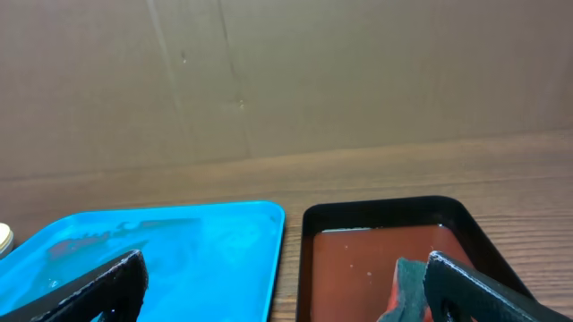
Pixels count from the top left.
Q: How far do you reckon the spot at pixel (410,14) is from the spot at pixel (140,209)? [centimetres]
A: They're about 58.0 cm apart.
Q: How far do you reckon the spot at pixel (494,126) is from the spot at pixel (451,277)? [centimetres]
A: They're about 62.1 cm apart.
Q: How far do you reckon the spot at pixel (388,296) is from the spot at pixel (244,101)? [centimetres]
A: They're about 45.8 cm apart.
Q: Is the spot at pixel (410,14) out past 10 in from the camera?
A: yes
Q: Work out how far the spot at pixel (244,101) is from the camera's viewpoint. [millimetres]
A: Maybe 614 mm.
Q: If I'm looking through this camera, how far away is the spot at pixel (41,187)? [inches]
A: 27.5 in, roughly.
